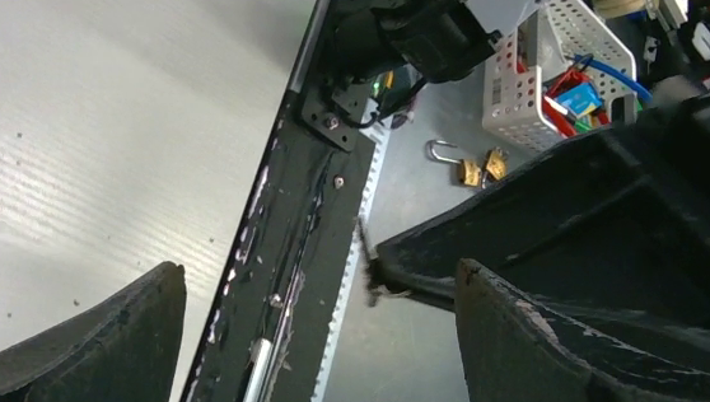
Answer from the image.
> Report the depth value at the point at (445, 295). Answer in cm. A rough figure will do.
around 16 centimetres
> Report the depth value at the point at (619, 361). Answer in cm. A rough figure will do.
around 8 centimetres
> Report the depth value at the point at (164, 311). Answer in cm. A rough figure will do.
around 12 centimetres
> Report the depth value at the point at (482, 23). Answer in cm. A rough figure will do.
around 43 centimetres
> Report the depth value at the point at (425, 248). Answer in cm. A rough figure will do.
around 17 centimetres
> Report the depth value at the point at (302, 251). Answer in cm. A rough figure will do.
around 47 centimetres
